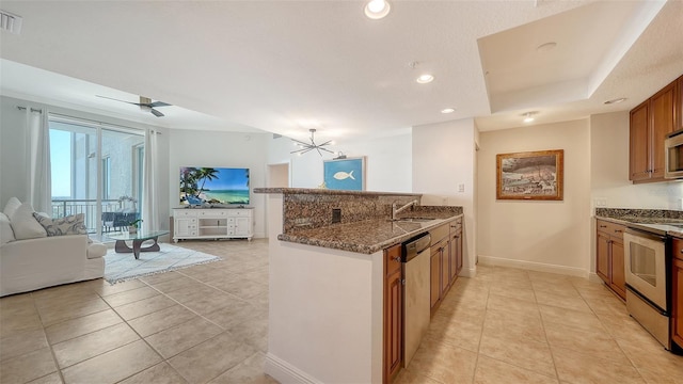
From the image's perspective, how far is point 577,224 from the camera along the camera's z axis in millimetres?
3609

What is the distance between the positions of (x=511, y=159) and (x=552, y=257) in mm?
1612

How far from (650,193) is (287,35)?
4575mm

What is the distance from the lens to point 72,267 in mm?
3193

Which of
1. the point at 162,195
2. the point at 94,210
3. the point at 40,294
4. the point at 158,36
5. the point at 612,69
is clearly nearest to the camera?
the point at 158,36

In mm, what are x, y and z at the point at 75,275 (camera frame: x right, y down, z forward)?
(-3477, 1094, 3205)

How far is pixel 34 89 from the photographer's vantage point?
160 inches

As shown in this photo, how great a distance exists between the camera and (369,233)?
1.64m

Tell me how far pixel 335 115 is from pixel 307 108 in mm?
502

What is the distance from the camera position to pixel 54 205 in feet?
15.6

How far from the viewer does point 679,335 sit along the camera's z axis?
175cm

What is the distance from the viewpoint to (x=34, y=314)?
2.39m

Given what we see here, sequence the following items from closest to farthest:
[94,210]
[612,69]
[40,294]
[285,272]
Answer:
[285,272], [612,69], [40,294], [94,210]

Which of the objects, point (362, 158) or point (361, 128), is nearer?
point (361, 128)

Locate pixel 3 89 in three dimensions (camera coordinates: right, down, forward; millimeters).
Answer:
(-5548, -1691, 4031)

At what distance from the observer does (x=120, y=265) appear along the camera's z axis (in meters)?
3.99

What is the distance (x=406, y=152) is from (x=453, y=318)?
3506 millimetres

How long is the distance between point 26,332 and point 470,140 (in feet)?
16.9

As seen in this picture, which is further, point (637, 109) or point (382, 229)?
point (637, 109)

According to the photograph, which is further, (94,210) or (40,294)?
(94,210)

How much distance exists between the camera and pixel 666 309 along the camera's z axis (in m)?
1.86

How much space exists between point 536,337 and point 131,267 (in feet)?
17.3

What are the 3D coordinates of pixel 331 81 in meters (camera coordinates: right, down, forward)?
(-0.11, -1.15, 2.55)
